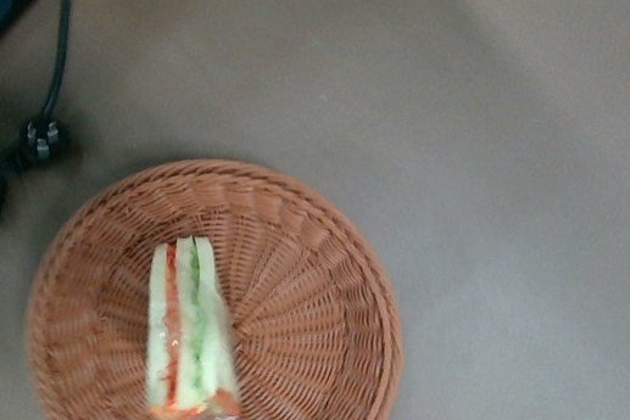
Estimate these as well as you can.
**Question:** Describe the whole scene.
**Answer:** A round brown woven basket sits on a plain grey surface, with a sandwich of white bread and red and green fillings inside it. A black cable with a plug lies near the upper left corner. The right side of the surface is empty.

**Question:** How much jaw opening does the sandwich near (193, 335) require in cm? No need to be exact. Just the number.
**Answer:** 6

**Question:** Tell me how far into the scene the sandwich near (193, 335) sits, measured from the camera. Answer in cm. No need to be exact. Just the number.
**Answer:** 34

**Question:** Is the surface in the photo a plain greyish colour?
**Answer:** Yes, it's plain grey.

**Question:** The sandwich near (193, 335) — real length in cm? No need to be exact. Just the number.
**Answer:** 14

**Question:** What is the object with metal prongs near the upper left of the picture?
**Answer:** A black power plug.

